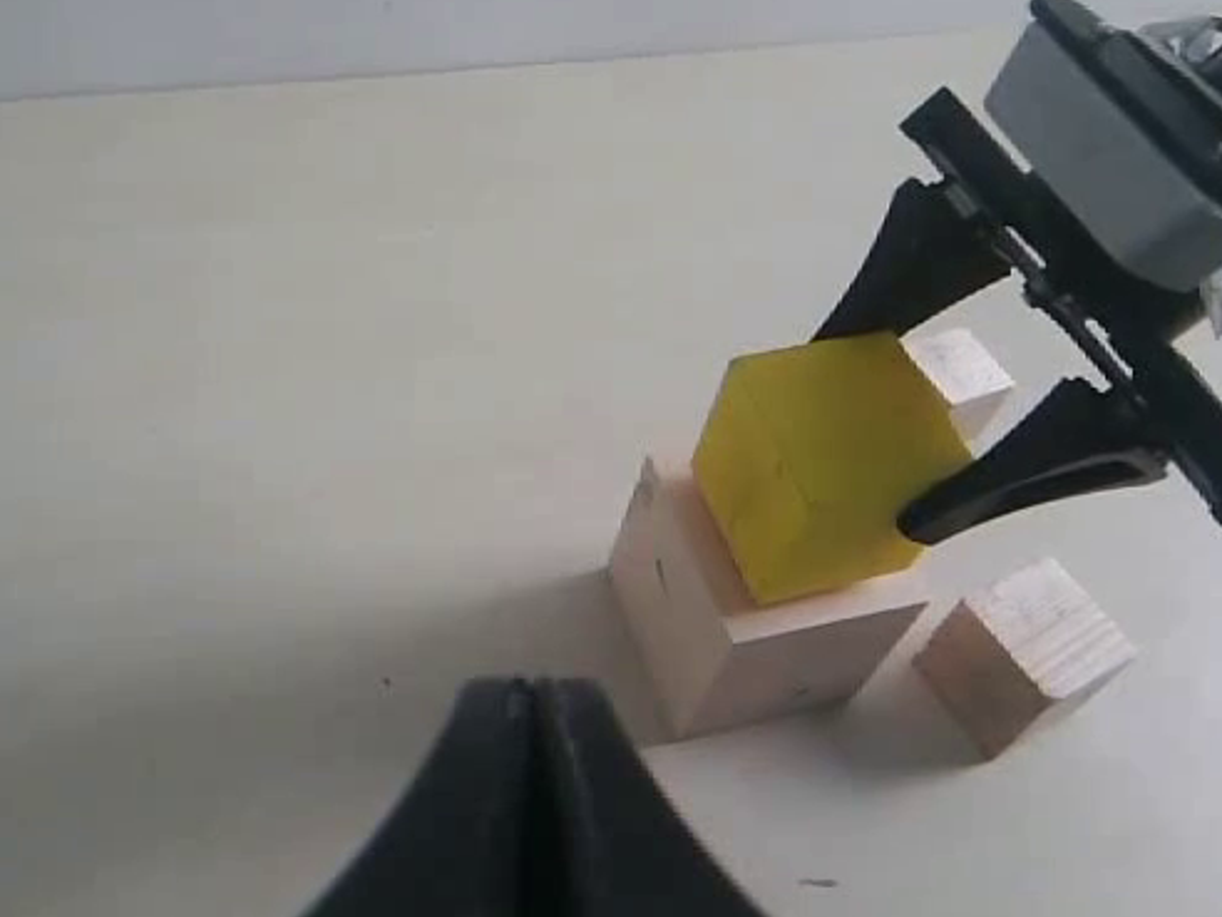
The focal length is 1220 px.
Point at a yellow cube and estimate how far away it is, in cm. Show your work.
Pixel: (828, 436)
Edge pixels: (705, 495), (952, 427)
Apparent size = √((952 - 705)² + (495 - 427)²) = 256 px
Physical size ≈ 8.3 cm
Depth = focal length · physical size / apparent size = 1220 · 8.3 / 256 = 39.6 cm
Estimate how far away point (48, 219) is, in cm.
58.2
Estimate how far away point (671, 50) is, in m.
0.744
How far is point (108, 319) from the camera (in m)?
0.550
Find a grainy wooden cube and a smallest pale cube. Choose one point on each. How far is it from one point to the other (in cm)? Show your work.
Grainy wooden cube: at (728, 662), depth ≈ 41.5 cm
Smallest pale cube: at (1022, 649), depth ≈ 45.6 cm
Gap across the image ≈ 11.5 cm
Depth gap = 45.6 - 41.5 = 4.1 cm
Straight-line distance = √(gap across the image² + depth gap²) = √(11.5² + 4.1²) = 12.2 cm
